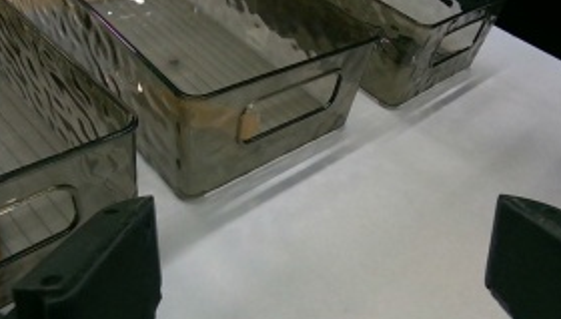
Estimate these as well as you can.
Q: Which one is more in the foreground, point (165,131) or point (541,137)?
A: Point (165,131).
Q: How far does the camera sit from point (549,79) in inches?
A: 18.5 in.
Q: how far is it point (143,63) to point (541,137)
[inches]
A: 13.4 in.
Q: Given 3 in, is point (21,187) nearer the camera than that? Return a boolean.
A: False
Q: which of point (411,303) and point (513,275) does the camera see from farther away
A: Point (411,303).
